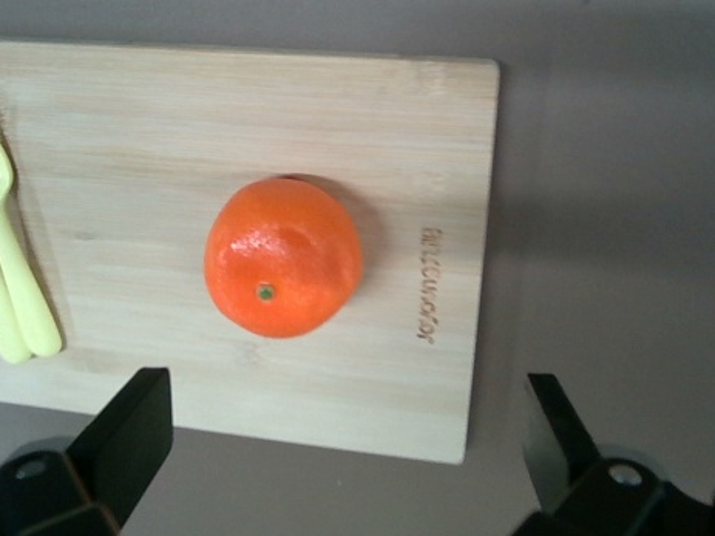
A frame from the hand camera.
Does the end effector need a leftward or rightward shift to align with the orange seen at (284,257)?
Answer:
left
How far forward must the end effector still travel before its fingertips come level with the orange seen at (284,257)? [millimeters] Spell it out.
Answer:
one hundred two millimetres
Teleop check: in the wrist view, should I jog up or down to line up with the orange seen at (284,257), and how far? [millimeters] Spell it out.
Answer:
nineteen millimetres up
